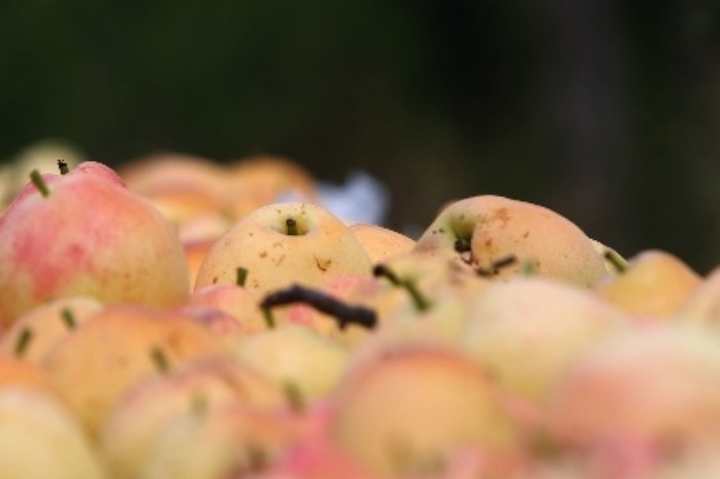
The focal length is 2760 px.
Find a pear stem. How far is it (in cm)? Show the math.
Pixel: (322, 306)
Endpoints: (264, 296), (375, 318)
Size in pixels = sqrt((375 - 264)^2 + (318 - 296)^2) = 113 px
Physical size ≈ 3.6 cm
Distance from the camera = focal length * physical size / size in pixels = 2760 * 3.6 / 113 = 87.9 cm
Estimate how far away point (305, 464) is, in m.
0.712
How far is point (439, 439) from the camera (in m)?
0.740
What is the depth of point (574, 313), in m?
0.822
